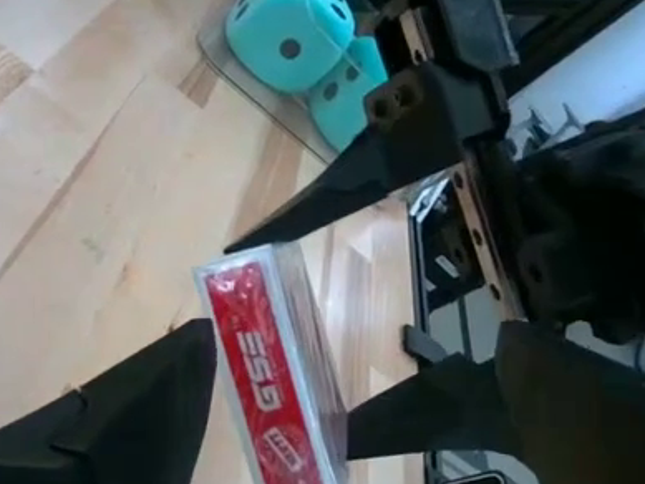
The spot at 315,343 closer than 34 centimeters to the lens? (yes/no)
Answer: yes
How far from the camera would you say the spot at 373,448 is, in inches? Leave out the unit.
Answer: 6.7
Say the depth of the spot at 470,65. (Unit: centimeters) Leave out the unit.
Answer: 14.7
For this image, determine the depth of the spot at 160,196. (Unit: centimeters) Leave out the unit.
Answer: 30.4
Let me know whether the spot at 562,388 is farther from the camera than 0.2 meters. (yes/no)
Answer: no
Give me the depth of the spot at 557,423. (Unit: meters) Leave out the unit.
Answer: 0.084
